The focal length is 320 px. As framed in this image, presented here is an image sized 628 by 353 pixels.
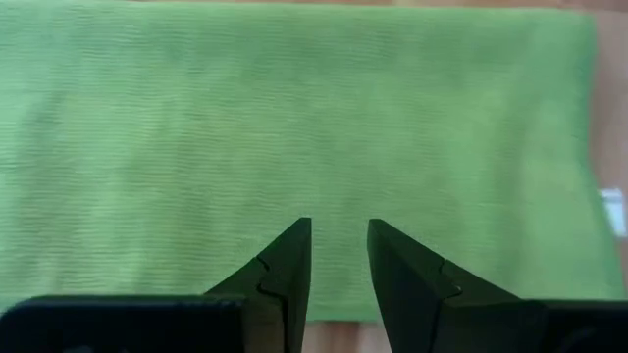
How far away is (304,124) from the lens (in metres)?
0.152

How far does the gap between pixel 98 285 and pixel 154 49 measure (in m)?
0.114

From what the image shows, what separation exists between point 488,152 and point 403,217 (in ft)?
0.174

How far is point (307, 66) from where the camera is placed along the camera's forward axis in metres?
0.159

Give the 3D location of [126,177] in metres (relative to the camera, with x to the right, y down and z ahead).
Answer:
(-0.086, -0.001, 0.143)

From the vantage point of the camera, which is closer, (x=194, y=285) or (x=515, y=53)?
(x=194, y=285)

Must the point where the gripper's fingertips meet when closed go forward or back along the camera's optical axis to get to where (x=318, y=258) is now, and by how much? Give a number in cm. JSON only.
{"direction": "forward", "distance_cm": 2.8}

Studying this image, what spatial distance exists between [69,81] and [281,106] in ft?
0.341

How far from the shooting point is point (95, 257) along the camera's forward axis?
0.442 ft

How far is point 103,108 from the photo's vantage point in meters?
0.150

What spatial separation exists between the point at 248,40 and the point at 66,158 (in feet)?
0.336

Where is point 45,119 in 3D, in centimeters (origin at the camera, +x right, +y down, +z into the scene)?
(-12.8, -2.8, 14.8)

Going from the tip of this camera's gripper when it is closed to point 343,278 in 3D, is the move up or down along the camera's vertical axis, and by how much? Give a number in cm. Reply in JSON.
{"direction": "down", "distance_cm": 2.3}

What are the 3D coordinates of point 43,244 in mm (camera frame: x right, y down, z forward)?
(-118, 28, 135)

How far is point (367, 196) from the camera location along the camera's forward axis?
0.145 metres

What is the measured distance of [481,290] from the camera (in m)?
0.061

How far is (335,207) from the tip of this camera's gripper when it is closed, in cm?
3.4

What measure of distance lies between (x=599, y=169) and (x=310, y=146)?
0.458ft

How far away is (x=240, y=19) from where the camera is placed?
16.4cm

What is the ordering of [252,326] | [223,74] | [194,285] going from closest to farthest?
[252,326] < [194,285] < [223,74]

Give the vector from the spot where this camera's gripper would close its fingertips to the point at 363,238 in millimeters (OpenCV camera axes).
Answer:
(11, 7, 31)

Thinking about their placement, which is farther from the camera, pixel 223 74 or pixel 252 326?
pixel 223 74

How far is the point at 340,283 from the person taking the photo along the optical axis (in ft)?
0.444

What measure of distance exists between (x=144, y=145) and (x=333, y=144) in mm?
88

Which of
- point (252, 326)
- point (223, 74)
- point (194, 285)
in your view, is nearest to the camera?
point (252, 326)

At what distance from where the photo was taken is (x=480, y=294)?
0.060m

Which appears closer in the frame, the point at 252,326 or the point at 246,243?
the point at 252,326
